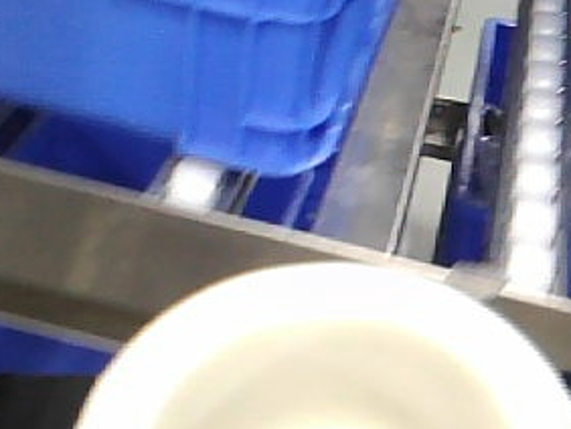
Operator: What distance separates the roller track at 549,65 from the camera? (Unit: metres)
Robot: About 0.608 metres
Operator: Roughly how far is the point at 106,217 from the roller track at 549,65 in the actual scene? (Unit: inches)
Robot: About 11.3 inches
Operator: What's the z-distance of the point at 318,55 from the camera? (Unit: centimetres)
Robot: About 45.7 centimetres
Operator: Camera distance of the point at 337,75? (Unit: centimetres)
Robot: About 48.8 centimetres
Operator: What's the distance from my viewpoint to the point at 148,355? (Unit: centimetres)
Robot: About 9.8 centimetres
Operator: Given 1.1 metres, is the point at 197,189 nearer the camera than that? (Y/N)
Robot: Y
